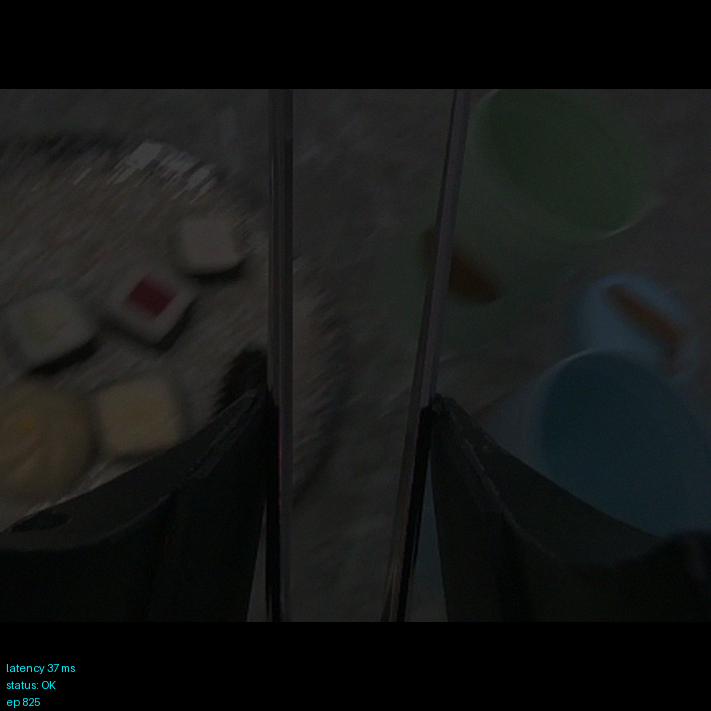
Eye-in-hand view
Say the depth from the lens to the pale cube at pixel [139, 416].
0.337 metres.
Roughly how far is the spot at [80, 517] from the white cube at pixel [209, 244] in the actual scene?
0.325 metres.
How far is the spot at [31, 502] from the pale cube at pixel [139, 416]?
0.067 metres.
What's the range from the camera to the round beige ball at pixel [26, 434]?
0.305 metres.
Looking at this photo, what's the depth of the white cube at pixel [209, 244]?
0.387 metres.
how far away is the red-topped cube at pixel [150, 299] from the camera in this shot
0.361 metres.
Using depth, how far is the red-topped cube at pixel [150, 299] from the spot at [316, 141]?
0.197 metres.
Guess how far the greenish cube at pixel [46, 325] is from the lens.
0.340 metres.
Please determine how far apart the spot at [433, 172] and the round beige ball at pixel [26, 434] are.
0.348 metres.
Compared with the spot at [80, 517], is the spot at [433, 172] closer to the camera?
No.
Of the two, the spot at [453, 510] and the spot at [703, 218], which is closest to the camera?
The spot at [453, 510].
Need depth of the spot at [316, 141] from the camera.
0.481 metres.
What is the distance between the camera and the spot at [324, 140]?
0.484 metres.
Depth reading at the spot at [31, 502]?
0.328 metres.
